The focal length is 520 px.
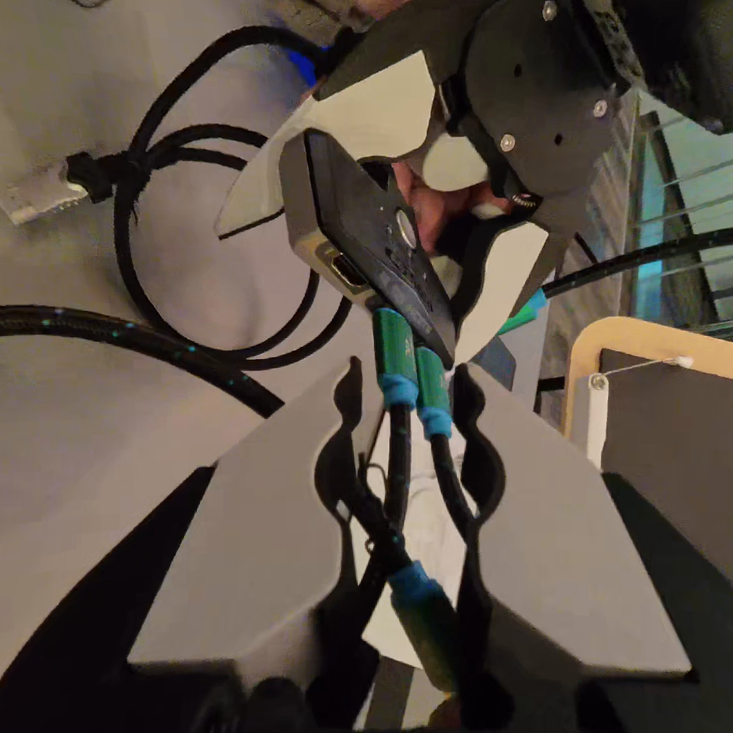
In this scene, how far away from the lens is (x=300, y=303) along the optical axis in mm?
402

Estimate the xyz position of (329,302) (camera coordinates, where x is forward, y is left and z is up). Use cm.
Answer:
(42.6, 2.7, 4.7)

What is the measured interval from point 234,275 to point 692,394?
1.120ft

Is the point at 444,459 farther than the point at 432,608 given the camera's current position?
Yes

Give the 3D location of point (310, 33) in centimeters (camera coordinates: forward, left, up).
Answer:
(29.9, 2.8, 17.3)

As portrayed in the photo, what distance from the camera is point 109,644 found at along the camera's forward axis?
0.211 feet

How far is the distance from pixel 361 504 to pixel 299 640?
0.066m

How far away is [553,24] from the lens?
0.628 ft

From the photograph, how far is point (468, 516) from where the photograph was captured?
15.8 centimetres

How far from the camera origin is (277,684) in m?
0.058

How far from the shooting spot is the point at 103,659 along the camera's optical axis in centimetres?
6.2

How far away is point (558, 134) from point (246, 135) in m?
0.213

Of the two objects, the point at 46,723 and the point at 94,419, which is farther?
the point at 94,419

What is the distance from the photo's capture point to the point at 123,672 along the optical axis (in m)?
0.061

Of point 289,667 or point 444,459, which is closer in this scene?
point 289,667

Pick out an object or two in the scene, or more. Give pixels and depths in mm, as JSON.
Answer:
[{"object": "silver connector", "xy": [39, 195], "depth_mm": 277}]

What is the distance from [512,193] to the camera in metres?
0.213

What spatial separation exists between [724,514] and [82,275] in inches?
16.70
